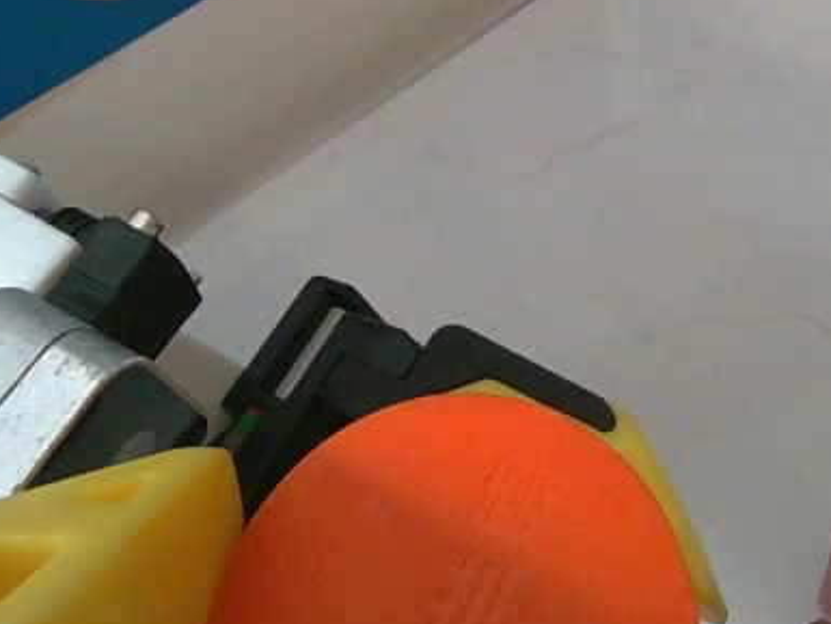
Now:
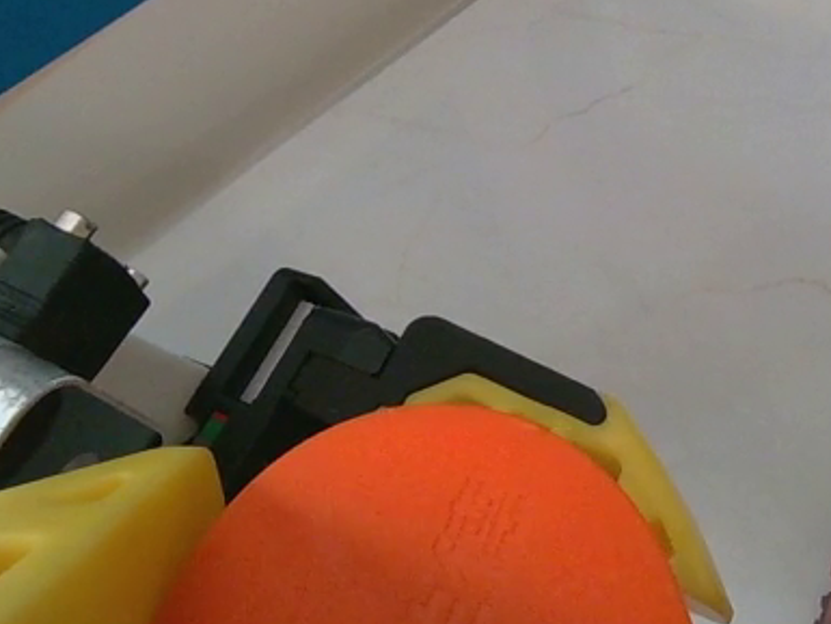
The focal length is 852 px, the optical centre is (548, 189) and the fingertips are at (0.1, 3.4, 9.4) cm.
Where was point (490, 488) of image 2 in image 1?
[520, 469]
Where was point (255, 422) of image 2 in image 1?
[288, 417]
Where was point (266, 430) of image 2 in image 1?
[297, 426]
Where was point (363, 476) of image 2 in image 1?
[410, 450]
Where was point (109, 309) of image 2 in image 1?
[169, 301]
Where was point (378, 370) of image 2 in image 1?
[404, 373]
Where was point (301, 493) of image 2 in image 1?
[353, 464]
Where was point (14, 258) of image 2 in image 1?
[89, 251]
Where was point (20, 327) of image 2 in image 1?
[95, 312]
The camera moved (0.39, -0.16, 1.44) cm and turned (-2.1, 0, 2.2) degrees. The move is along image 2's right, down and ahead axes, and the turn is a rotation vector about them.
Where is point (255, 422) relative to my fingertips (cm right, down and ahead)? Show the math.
Match in image 1: (288, 417)
Lens distortion: small
With the camera's turn undone = (288, 417) rotated by (2.1, 0, -2.2) degrees = (299, 394)
Disparity in x = 299 - 255 = 44 px
Pixels from centre = 299 - 548 = -249 px
Depth = (focal length × move right - pixels from centre × move ahead) / disparity = (852 × 0.39 - (-249) × 1.44) / 44 = (332.28 - (-358.56)) / 44 = 690.84 / 44 = 15.7 cm
Right of the camera = (x - centre x) × depth / focal length = (255 - 548) × 15.7 / 852 = -5.4 cm
Down from the camera = (y - centre y) × depth / focal length = (422 - 189) × 15.7 / 852 = 4.3 cm
Offset = (right, down, depth) - fingertips = (-5.4, 4.3, 15.7) - (0.1, 3.4, 9.4) = (-5.5, 0.9, 6.3) cm
If I closed now, would that point be between the fingertips? no
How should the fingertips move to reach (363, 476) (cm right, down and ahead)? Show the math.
Match in image 1: (410, 450)
Lens distortion: small
With the camera's turn undone = (410, 450) rotated by (2.1, 0, -2.2) degrees = (421, 421)
Disparity in x = 421 - 363 = 58 px
Pixels from centre = 421 - 548 = -127 px
Depth = (focal length × move right - pixels from centre × move ahead) / disparity = (852 × 0.39 - (-127) × 1.44) / 58 = (332.28 - (-182.88)) / 58 = 515.16 / 58 = 8.9 cm
Right of the camera = (x - centre x) × depth / focal length = (363 - 548) × 8.9 / 852 = -1.9 cm
Down from the camera = (y - centre y) × depth / focal length = (476 - 189) × 8.9 / 852 = 3.0 cm
Offset = (right, down, depth) - fingertips = (-1.9, 3.0, 8.9) - (0.1, 3.4, 9.4) = (-2.0, -0.4, -0.5) cm
If I closed now, would that point be between the fingertips? maybe
